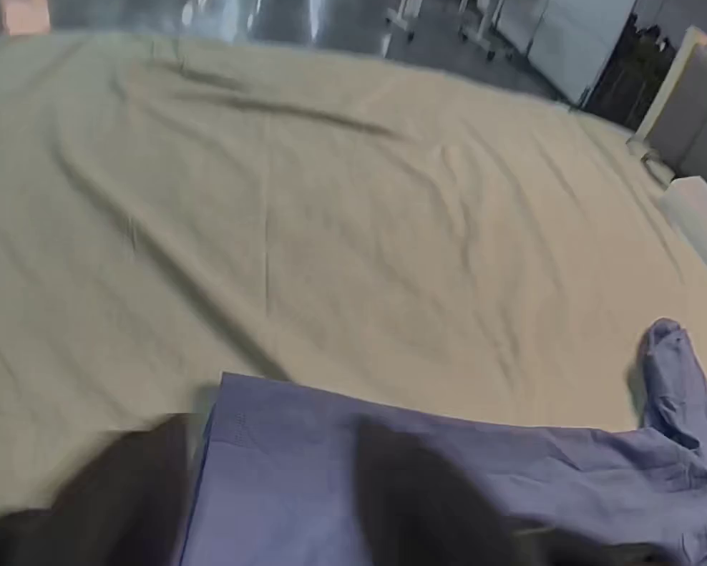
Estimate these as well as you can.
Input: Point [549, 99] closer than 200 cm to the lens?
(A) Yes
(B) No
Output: (B)
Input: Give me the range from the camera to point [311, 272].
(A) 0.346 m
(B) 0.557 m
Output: (A)
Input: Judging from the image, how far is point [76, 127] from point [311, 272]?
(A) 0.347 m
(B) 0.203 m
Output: (A)
